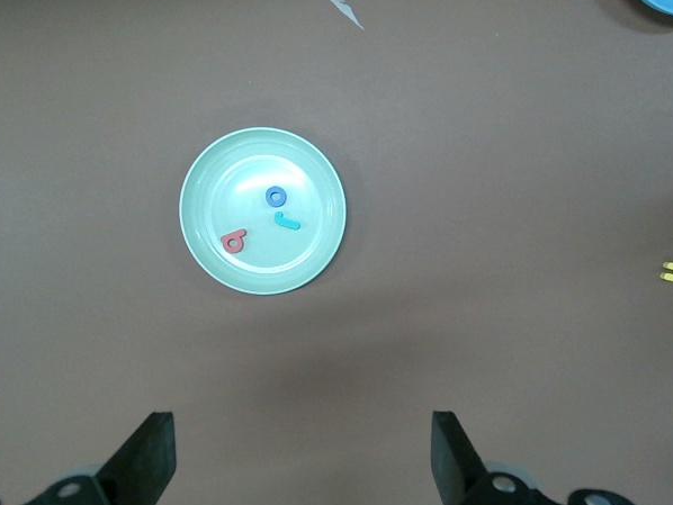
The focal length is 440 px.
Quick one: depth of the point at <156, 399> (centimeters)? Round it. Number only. 56
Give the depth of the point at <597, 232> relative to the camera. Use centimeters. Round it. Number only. 56
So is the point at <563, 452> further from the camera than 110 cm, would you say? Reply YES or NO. NO
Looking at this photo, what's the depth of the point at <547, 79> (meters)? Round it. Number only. 0.54
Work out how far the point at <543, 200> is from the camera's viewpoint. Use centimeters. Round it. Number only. 55
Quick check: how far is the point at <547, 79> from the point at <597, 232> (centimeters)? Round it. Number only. 20
